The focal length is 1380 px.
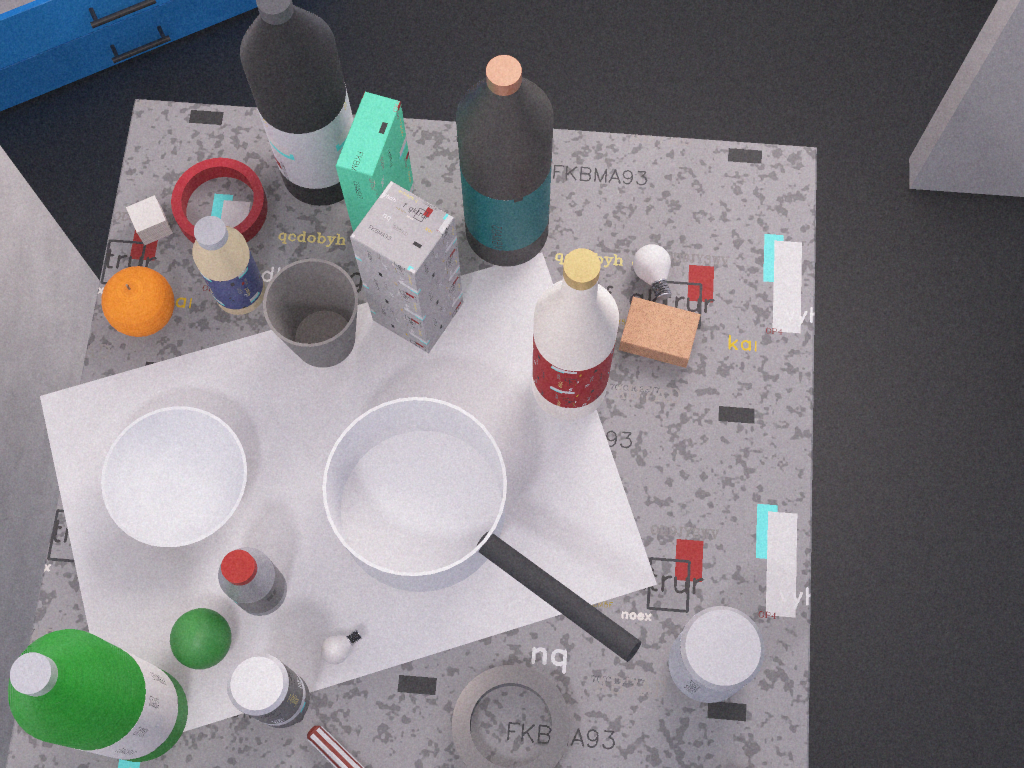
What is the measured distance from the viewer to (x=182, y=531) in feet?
4.402

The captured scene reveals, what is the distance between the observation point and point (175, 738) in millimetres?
1280

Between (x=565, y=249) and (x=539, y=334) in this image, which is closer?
(x=539, y=334)

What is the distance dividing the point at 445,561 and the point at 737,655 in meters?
0.301

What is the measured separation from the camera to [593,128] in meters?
2.546

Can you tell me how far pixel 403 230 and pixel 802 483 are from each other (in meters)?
0.471

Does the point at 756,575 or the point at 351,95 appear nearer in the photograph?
the point at 756,575

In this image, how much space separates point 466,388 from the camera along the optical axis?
1.402 metres

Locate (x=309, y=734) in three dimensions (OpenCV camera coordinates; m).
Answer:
(-0.187, 0.324, 1.277)

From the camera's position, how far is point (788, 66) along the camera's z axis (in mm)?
2586

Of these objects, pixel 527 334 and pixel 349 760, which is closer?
pixel 349 760

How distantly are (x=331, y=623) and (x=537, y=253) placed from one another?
0.435m

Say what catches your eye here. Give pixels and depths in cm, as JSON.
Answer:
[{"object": "bottle", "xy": [252, 581], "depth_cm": 123.7}, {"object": "bulb", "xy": [338, 647], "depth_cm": 129.3}]

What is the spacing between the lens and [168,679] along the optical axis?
126.0 centimetres

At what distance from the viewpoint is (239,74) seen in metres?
2.586

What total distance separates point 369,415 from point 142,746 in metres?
0.356

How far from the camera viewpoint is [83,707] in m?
1.050

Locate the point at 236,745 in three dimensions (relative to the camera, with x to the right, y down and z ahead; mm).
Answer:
(-258, 338, 1290)
